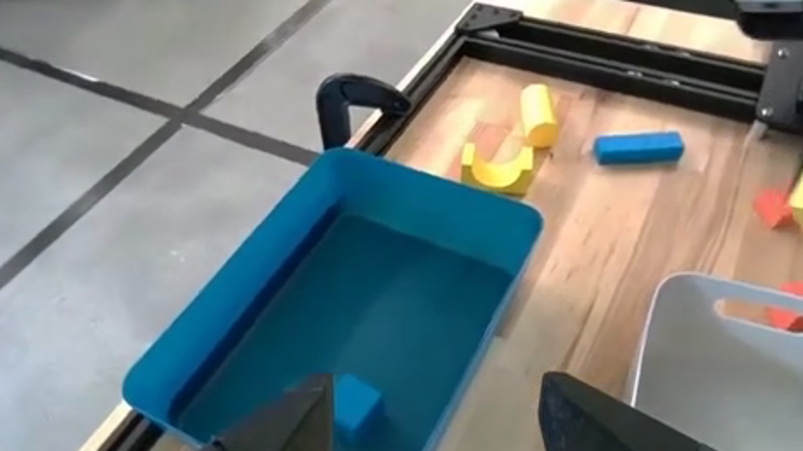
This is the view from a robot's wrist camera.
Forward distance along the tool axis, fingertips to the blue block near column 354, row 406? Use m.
0.214 m
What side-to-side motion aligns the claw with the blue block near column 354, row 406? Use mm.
left by 37 mm
